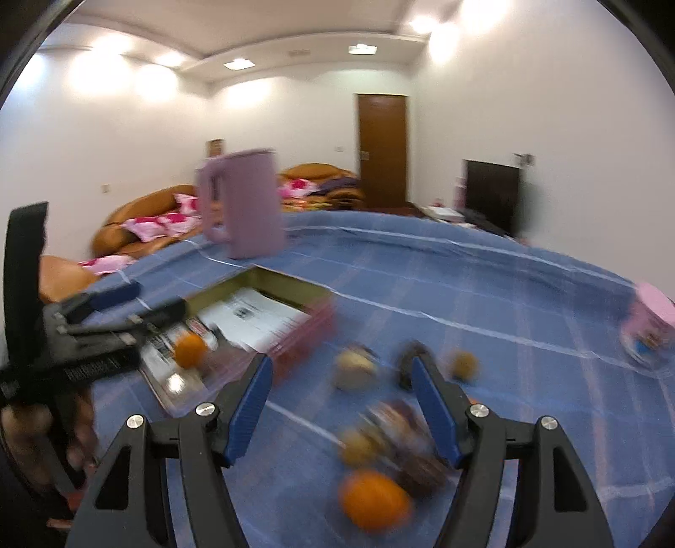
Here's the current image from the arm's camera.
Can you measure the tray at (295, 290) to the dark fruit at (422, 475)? Just about 24.6cm.
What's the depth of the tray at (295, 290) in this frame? The camera is 31.3cm from the tray at (295, 290).
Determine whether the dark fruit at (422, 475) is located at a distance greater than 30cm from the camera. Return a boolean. False
